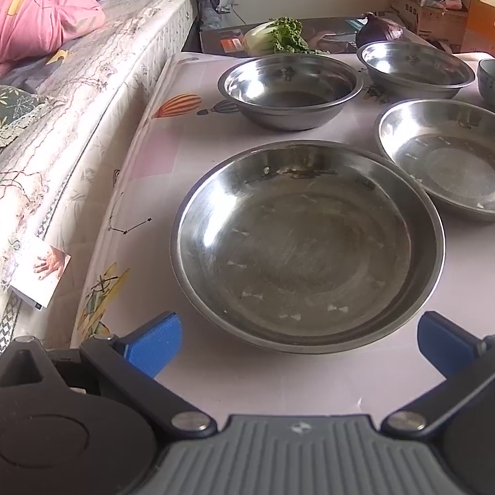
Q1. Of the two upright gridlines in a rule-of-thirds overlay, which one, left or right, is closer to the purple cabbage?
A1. Right.

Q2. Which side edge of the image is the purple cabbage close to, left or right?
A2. Right.

